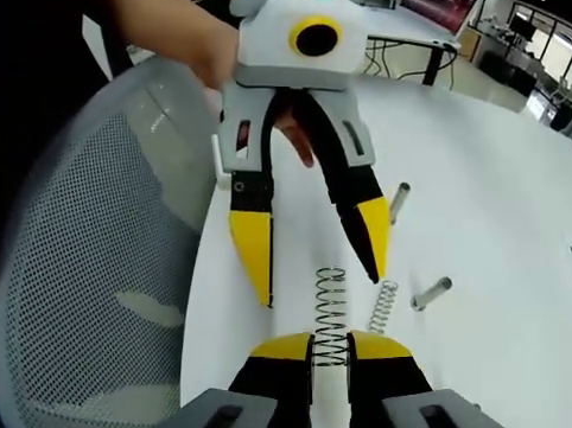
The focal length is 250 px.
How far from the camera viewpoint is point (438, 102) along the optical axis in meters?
0.458

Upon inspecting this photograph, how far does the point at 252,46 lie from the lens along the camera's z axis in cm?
11.2

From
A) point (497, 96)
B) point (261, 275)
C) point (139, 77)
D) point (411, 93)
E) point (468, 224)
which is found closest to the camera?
point (261, 275)

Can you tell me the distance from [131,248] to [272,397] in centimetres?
20.9

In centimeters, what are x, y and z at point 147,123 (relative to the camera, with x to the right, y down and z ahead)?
(-15.6, -9.9, 23.7)

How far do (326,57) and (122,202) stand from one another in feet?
0.698

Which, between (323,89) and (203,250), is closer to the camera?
(323,89)

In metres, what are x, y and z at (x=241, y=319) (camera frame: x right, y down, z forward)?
(-0.042, 0.094, 0.211)

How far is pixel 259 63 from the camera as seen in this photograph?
120 mm

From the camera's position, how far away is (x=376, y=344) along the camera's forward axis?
9.0 centimetres

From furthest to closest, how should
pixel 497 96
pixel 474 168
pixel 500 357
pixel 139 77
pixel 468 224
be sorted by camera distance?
pixel 497 96 → pixel 474 168 → pixel 468 224 → pixel 139 77 → pixel 500 357

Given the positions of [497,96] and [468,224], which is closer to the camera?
[468,224]

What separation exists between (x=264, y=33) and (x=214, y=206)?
21.5cm

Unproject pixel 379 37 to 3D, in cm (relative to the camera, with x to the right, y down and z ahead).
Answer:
(15.2, -32.0, 34.6)

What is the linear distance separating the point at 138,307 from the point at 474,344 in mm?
334

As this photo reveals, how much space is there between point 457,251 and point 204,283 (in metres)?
0.278

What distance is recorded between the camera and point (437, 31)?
35.4cm

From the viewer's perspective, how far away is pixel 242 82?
5.27 inches

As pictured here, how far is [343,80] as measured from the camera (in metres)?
0.136

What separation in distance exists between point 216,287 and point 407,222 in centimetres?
22.0

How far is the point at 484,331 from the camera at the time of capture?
17.9cm

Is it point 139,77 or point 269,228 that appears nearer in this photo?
point 269,228

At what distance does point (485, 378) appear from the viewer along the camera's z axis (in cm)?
14.8
